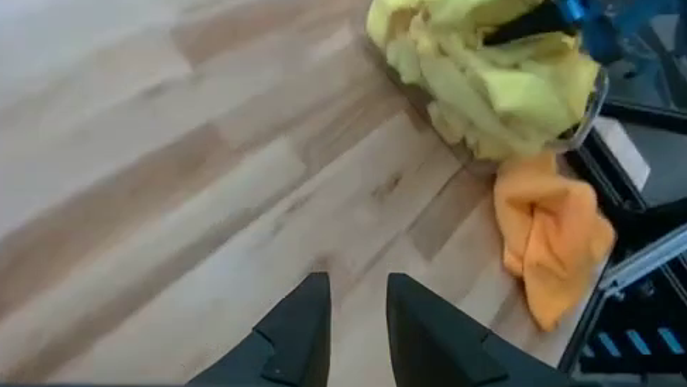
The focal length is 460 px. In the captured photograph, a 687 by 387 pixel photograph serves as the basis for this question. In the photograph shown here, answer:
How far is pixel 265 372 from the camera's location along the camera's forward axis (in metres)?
0.060

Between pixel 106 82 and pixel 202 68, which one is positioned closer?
pixel 106 82

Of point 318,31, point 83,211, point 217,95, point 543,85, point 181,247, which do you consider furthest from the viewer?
point 318,31

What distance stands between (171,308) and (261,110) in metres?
0.183

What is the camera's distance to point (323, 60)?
45.5 centimetres

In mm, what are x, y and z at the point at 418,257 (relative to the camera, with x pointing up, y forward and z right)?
(-61, 436, 70)

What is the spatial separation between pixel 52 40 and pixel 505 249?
17.86 inches

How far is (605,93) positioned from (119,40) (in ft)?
1.608

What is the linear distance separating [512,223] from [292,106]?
264 mm

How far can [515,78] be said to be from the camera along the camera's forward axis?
42.8cm

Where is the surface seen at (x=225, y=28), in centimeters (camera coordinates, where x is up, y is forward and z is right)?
(14.5, 40.7, -10.6)

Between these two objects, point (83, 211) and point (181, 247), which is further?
point (181, 247)

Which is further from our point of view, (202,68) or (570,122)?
(570,122)

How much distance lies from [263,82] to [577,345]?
0.443 m

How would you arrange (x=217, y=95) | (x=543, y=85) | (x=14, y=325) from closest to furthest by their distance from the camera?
1. (x=14, y=325)
2. (x=217, y=95)
3. (x=543, y=85)

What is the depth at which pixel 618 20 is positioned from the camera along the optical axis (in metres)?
0.382

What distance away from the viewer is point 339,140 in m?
0.433

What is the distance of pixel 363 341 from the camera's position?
0.376 m

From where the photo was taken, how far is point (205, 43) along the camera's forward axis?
391mm

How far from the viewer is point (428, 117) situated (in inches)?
19.97

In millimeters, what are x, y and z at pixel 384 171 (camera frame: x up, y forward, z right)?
(21, 449, 39)

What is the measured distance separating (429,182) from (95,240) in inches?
12.41

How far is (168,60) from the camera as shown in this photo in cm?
36.8
